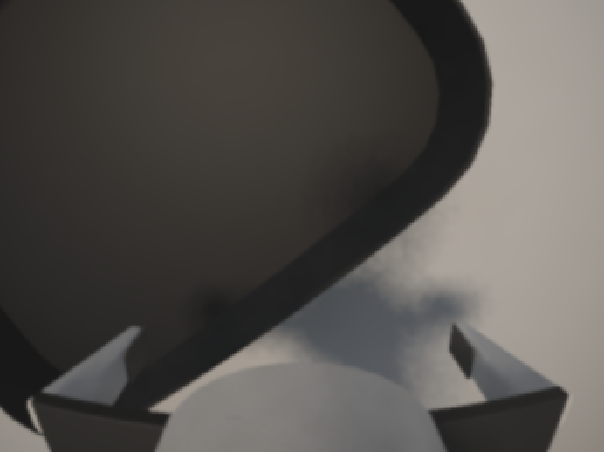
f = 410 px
fingertips to the bin at (159,116) - left: 68 mm, up: 80 mm, forward: 70 mm
jaw tips to point (419,54) forward along the gripper's pointing direction - 69 mm
TCP centering move for point (510,210) - right: 115 mm, up: 31 mm
L/R of point (419,54) w.r.t. gripper - right
tool tip to point (510,210) along axis - 72 mm
